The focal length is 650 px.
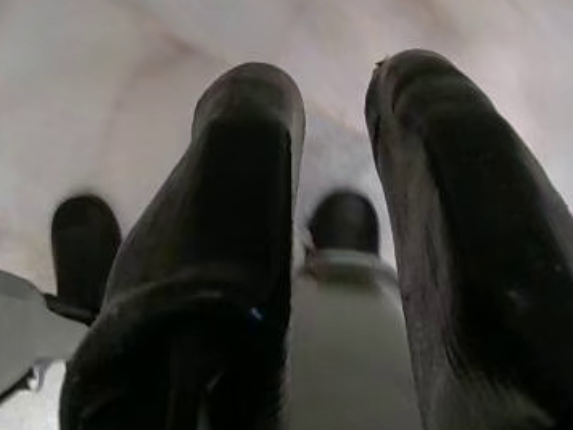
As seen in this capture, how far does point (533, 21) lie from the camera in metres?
0.615

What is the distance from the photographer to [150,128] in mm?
660

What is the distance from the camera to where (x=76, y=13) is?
0.646m

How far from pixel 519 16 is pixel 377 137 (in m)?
0.579

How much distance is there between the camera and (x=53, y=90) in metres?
0.661

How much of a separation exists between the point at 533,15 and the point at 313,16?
22.0 cm

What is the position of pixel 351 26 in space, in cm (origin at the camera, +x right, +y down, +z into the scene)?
(6.5, -18.8, 62.9)

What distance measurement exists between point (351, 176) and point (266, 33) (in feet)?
0.550

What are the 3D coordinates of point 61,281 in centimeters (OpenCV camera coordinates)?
(-21.5, 6.2, 64.0)

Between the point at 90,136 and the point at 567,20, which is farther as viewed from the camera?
the point at 90,136

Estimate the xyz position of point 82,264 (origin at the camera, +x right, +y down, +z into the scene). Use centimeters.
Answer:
(-19.6, 4.7, 64.1)

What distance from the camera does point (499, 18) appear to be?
0.617 meters

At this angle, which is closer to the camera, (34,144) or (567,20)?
(567,20)

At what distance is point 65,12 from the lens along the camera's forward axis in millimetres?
647

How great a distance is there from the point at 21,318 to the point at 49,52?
1.067ft

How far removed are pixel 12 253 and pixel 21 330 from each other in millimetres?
281

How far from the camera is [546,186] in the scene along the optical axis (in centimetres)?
9.1

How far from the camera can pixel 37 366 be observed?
1.510 feet

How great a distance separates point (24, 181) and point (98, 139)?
0.296 ft

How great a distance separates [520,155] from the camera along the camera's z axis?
89 millimetres
